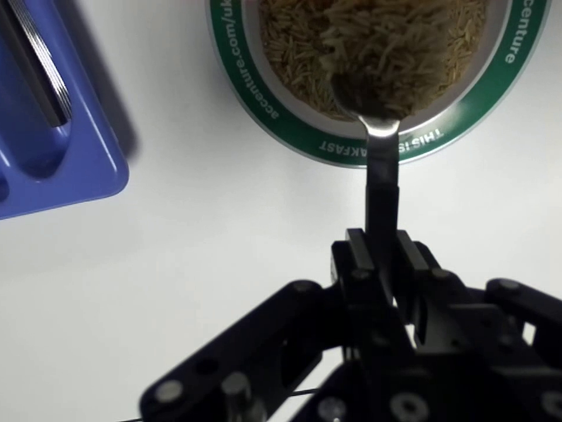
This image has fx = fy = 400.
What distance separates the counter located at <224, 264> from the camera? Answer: 333 millimeters.
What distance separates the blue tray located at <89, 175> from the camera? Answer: 257 millimeters.
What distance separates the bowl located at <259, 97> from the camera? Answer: 219 millimeters.
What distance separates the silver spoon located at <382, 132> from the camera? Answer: 149 millimeters.
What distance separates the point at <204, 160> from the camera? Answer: 293 millimeters.
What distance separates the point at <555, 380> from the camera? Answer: 74 millimeters.
